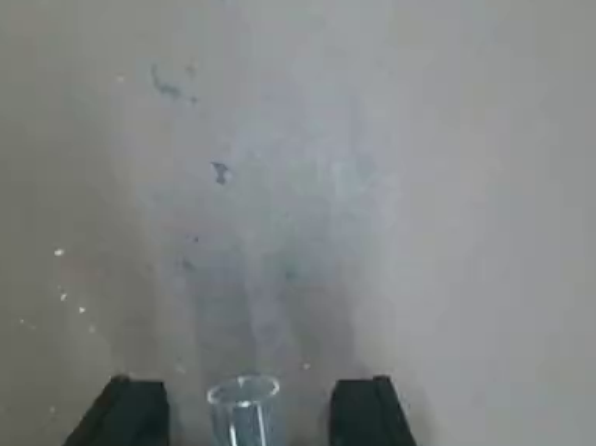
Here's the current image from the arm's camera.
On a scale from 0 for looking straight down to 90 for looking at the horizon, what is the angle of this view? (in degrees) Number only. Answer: 7
